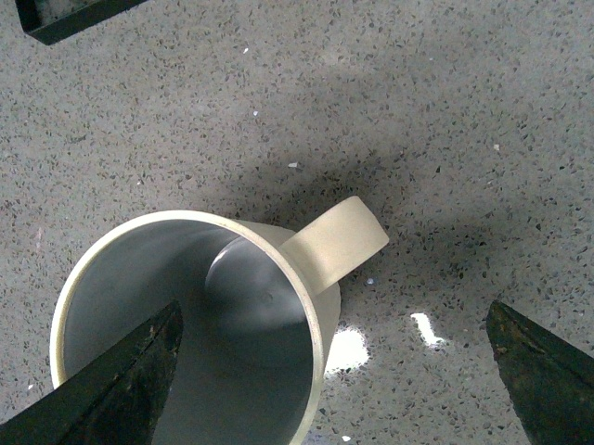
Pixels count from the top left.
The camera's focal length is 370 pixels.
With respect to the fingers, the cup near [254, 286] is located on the left.
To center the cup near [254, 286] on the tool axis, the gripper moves 0.031 m left and 0.057 m down.
